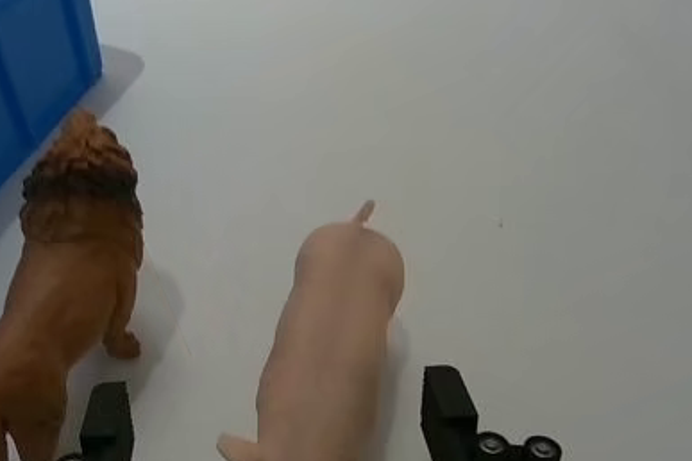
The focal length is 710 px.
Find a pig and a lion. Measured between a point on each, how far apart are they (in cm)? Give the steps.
Pig: at (329, 342), depth: about 17.2 cm
Lion: at (72, 295), depth: about 17.6 cm
Gap across the image: about 6.5 cm
Depth gap = 17.6 - 17.2 = 0.4 cm
Total distance = sqrt(gap across the image^2 + depth gap^2) = sqrt(6.5^2 + 0.4^2) = 6.5 cm
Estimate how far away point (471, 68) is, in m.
0.32
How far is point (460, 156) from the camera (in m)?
0.28
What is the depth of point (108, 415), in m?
0.16
